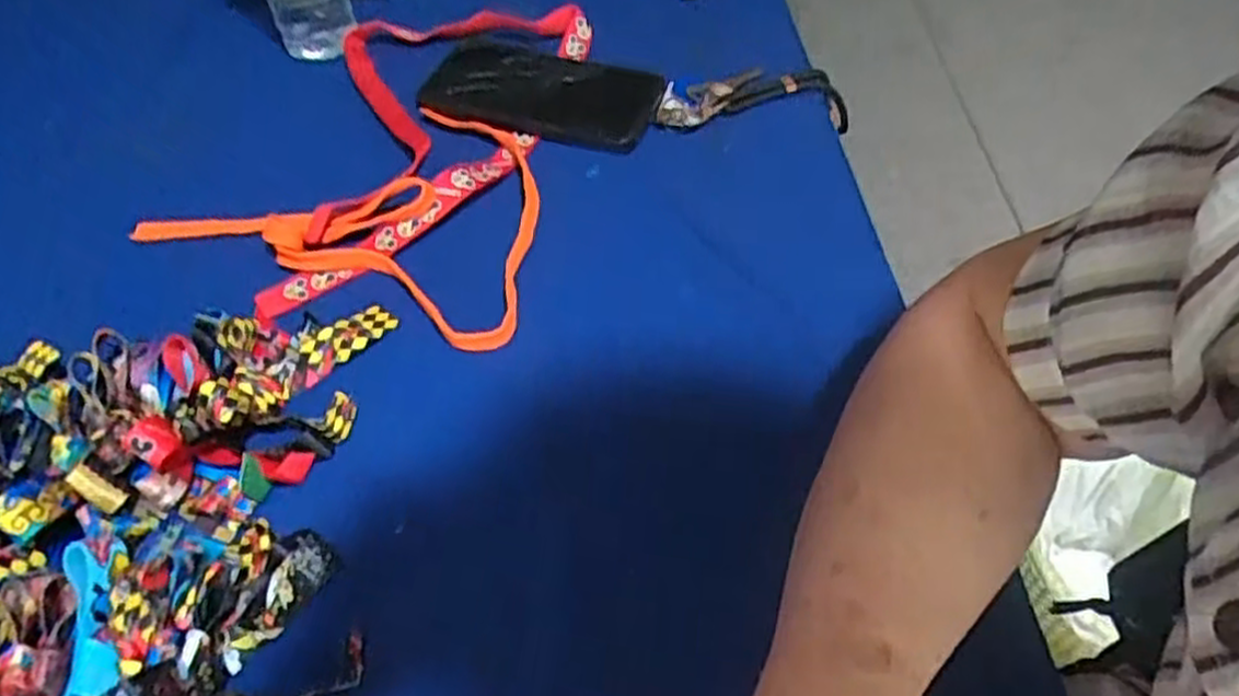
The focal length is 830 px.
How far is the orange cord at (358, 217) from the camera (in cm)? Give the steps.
Opposite edges: (138, 222), (505, 345)
Actual span: about 24.0 cm
Apparent span = sqrt((505 - 138)^2 + (345 - 222)^2) = 387 px
Distance from the camera = focal length * actual span / apparent span = 830 * 24.0 / 387 = 51.5 cm
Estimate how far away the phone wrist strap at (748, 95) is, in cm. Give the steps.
Opposite edges: (657, 105), (847, 109)
Actual span: about 13.4 cm
Apparent span = sqrt((847 - 657)^2 + (109 - 105)^2) = 190 px
Distance from the camera = focal length * actual span / apparent span = 830 * 13.4 / 190 = 58.5 cm
